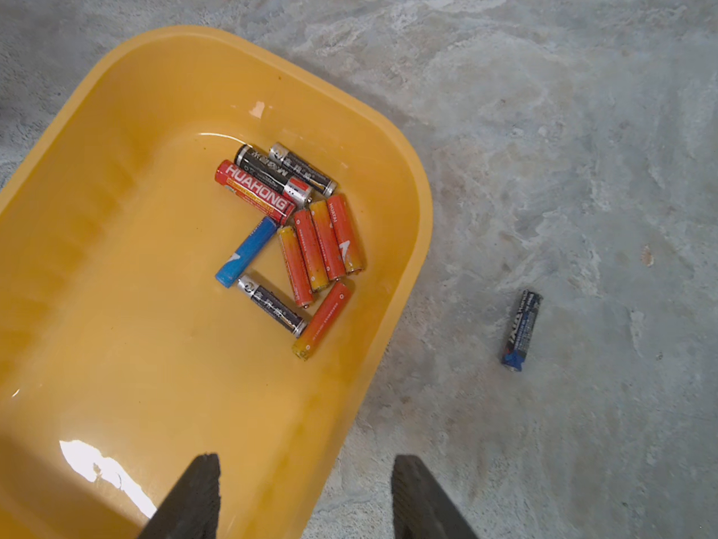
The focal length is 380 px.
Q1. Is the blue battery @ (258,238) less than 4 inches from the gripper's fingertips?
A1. no

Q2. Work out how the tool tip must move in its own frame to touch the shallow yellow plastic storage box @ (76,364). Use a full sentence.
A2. Using the gripper's own axes, the move from the fingertips to the shallow yellow plastic storage box @ (76,364) is 5.0 inches left, 2.3 inches down and 3.9 inches forward.

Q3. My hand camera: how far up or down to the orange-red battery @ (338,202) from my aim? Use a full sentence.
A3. In the end effector frame, the vertical misalignment between the approach axis and the orange-red battery @ (338,202) is 0.5 inches up.

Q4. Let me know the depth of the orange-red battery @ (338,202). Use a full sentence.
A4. The orange-red battery @ (338,202) appears at a camera distance of 8.8 inches.

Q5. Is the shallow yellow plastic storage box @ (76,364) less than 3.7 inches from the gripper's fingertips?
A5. no

